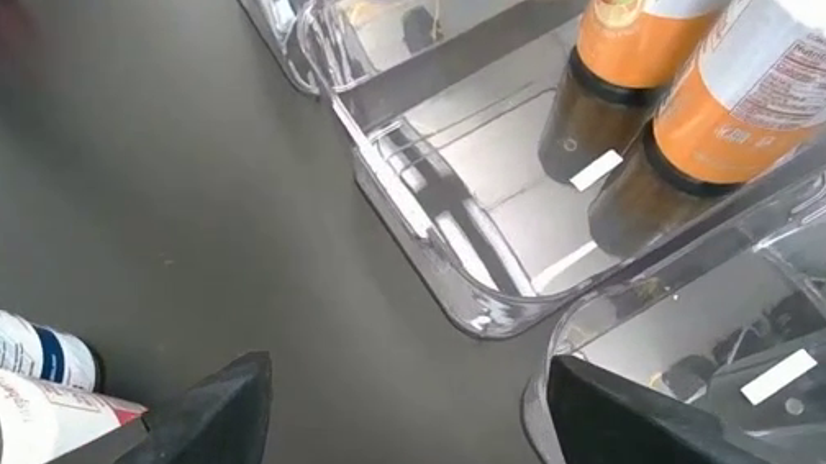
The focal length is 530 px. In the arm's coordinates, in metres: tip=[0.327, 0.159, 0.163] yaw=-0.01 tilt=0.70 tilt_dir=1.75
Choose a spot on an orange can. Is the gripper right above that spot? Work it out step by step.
Orange can: pixel (649, 18)
Going straight down, the gripper lands at: (436, 420)
Error right in the image ≈ 0.116 m
Error up in the image ≈ 0.191 m
Image right, in the arm's axes = (cos(yaw), sin(yaw)) = (cos(-0.01), sin(-0.01)) = (1.000, -0.010)
Image up, in the arm's axes = (-sin(yaw), cos(yaw)) = (0.010, 1.000)
Move = error right × image right + error up × image up = 0.116 × (1.000, -0.010) + 0.191 × (0.010, 1.000) = (0.118, 0.190) m
New position = tip + move = (0.327, 0.159) + (0.118, 0.190) = (0.445, 0.349) m
Length of the move = √(0.118² + 0.190²) = 0.224 m
Lined up (within 0.02 m)? 0.224 ≥ 0.02, so no
